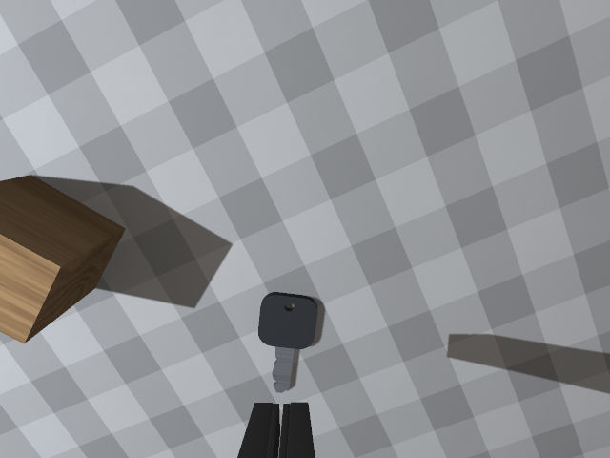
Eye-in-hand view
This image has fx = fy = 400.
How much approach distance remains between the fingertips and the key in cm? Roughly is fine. ~6 cm
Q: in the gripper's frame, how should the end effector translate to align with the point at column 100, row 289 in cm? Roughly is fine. Left by 8 cm, then up by 1 cm
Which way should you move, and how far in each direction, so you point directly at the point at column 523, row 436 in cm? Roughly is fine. Right by 11 cm, then down by 6 cm
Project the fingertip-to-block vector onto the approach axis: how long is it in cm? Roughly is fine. ~2 cm
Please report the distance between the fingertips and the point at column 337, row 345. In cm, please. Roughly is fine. ~7 cm
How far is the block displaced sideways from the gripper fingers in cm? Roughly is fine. Left by 7 cm
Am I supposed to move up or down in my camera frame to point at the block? Up
